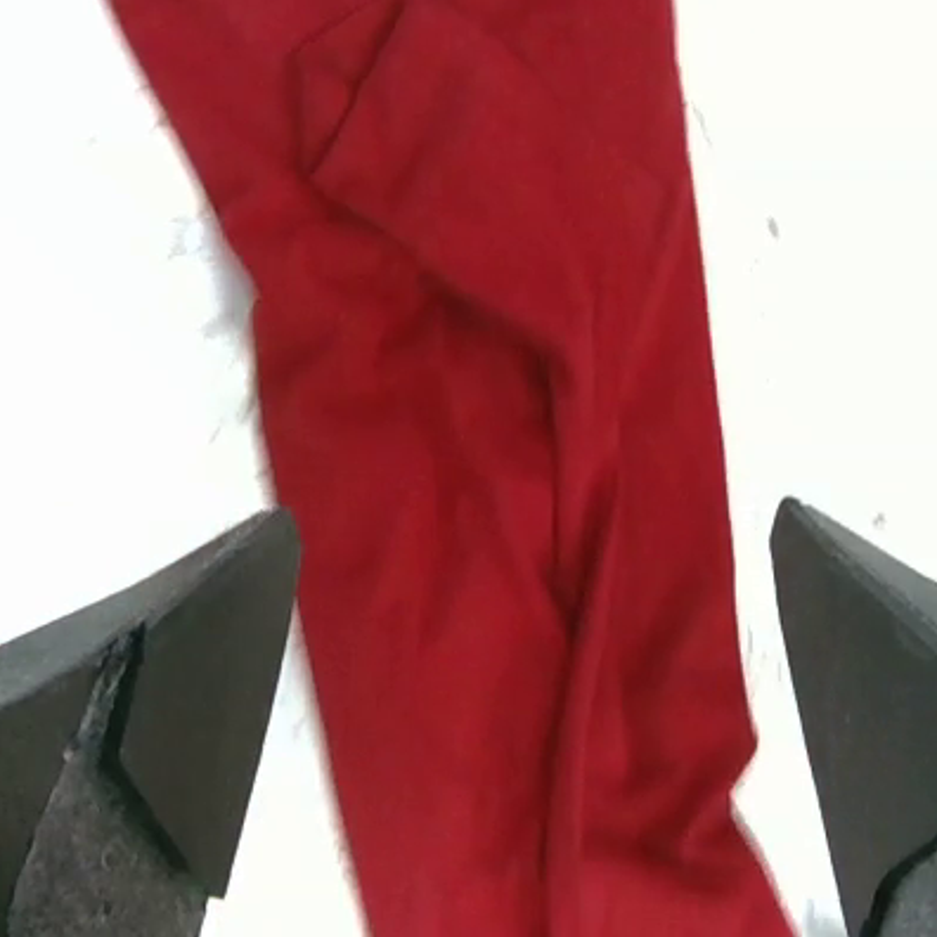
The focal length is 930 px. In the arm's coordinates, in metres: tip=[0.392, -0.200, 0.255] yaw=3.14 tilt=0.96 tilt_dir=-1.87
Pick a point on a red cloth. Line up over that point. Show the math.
Red cloth: pixel (410, 65)
Spot straight below the gripper: (311, 470)
Gap right in the image ≈ 0.037 m
Gap up in the image ≈ 0.162 m
Image right, in the arm's axes = (cos(yaw), sin(yaw)) = (cos(3.14), sin(3.14)) = (-1.000, 0.002)
Image up, in the arm's axes = (-sin(yaw), cos(yaw)) = (-0.002, -1.000)
Move = gap right × image right + gap up × image up = 0.037 × (-1.000, 0.002) + 0.162 × (-0.002, -1.000) = (-0.037, -0.162) m
Goal = tip + move = (0.392, -0.200) + (-0.037, -0.162) = (0.355, -0.362) m
Length of the move = √((-0.037)² + (-0.162)²) = 0.166 m
Lined up before moving (within 0.02 m)? 0.166 ≥ 0.02, so no
